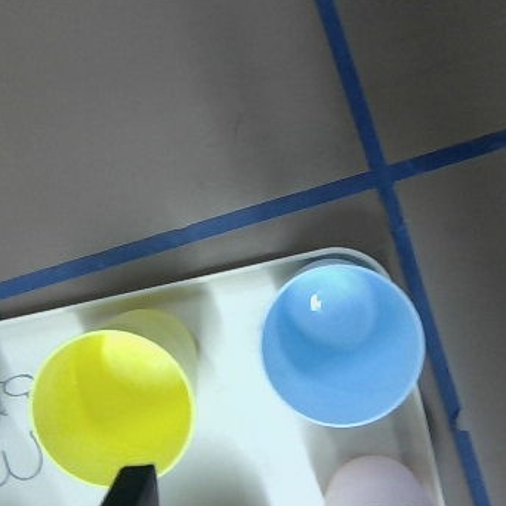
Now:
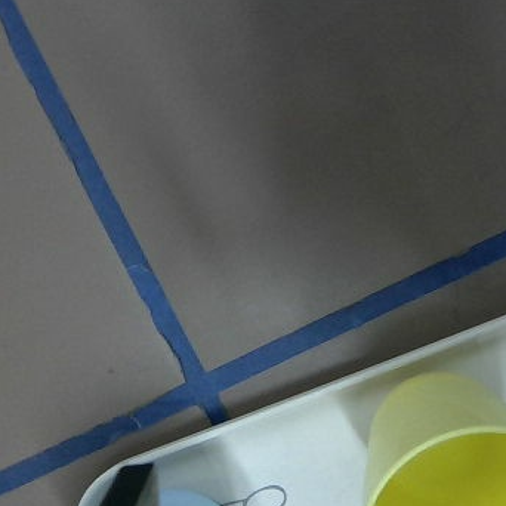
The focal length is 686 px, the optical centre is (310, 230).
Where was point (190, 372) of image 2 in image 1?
out of view
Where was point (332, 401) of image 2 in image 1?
[74, 319]
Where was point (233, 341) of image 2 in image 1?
[10, 265]
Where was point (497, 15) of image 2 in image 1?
[228, 64]
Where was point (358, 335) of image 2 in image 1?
[102, 275]
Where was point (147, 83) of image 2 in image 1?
out of view
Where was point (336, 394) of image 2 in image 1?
[76, 314]
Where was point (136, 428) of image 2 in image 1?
out of view
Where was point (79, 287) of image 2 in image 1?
out of view
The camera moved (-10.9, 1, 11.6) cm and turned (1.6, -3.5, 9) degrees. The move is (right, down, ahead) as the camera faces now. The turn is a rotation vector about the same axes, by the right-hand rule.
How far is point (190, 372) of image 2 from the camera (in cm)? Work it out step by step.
Match in image 1: out of view, so can't triangulate
Depth by eye: about 28.8 cm
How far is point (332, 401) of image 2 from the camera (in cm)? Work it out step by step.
Match in image 1: (74, 319)
Lens distortion: small
Corrected for the turn = (74, 319) rotated by (-1.6, 3.5, -9) degrees = (137, 369)
Shift in x = 137 - 332 = -195 px
Pixels from centre = 137 - 310 = -173 px
Depth = (focal length * move right - pixels from centre * move ahead) / shift = (686 * (-10.9) - (-173) * 11.6) / (-195) = (-7477.4 - (-2006.8)) / (-195) = -5470.6 / (-195) = 28.1 cm
